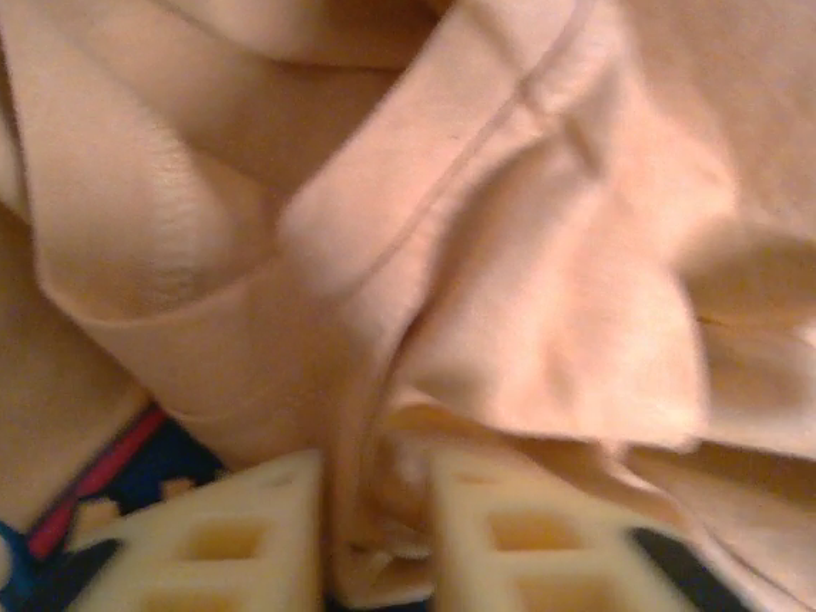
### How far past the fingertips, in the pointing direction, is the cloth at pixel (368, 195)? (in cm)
1.4 cm

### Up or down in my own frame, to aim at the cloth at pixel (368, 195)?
up

